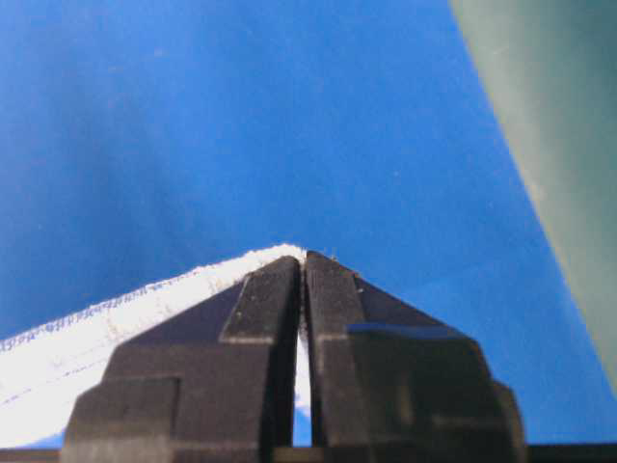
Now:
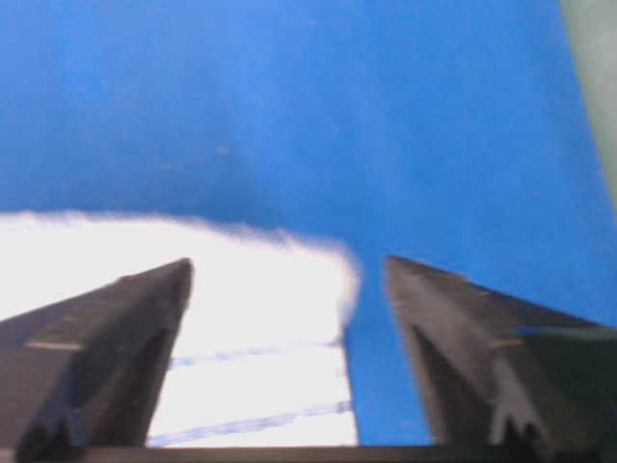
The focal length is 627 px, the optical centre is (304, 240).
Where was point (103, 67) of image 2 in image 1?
out of view
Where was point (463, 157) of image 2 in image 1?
[349, 44]
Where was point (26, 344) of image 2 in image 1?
on the gripper
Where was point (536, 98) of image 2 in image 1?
out of view
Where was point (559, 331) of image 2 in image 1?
on the gripper
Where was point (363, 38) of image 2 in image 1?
out of view
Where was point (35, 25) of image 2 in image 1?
out of view
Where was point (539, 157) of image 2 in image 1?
[411, 40]
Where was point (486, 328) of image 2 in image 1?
on the gripper
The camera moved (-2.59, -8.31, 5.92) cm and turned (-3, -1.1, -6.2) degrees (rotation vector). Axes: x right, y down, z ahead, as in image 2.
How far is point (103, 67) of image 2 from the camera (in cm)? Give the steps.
In image 1: out of view, so can't triangulate
Depth by eye ~ 25.6 cm
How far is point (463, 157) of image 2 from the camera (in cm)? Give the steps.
In image 1: (349, 44)
Lens distortion: small
With the camera's turn undone = (349, 44) rotated by (3, 1.1, 6.2) degrees = (385, 14)
Parallax in y = 14 - 157 = -143 px
Pixels from centre = 14 - 240 = -226 px
Depth = (focal length * move down - pixels from centre * move ahead) / parallax = (627 * (-8.31) - (-226) * 5.92) / (-143) = (-5210.37 - (-1337.92)) / (-143) = -3872.45 / (-143) = 27.1 cm
